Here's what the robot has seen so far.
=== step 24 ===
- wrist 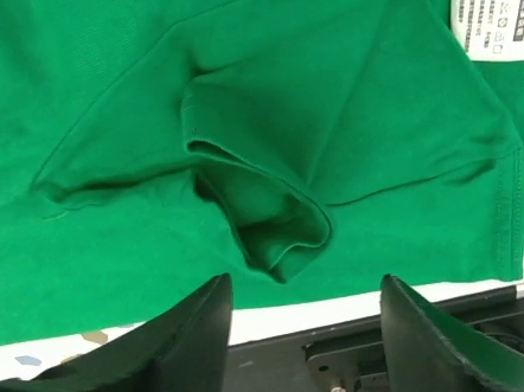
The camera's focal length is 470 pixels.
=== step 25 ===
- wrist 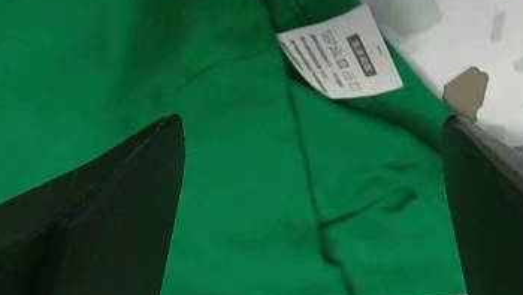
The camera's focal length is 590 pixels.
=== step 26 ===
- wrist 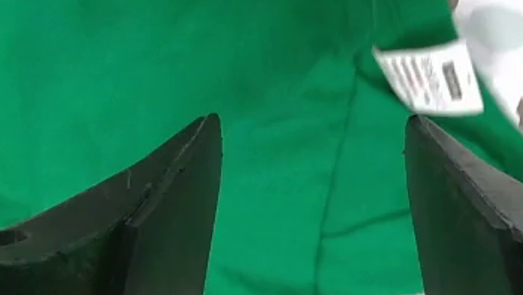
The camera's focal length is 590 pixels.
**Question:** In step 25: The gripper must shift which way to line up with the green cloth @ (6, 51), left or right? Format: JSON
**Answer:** {"result": "left"}

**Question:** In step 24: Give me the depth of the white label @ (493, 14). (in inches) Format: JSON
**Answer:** {"result_in": 7}

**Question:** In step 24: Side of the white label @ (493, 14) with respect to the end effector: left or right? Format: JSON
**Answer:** {"result": "right"}

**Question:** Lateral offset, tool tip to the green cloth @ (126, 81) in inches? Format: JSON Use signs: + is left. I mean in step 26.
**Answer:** {"left_in": 3}

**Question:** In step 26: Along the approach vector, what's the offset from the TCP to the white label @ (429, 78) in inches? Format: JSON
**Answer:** {"result_in": 2}

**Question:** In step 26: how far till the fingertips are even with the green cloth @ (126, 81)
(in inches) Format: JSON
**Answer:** {"result_in": 2}

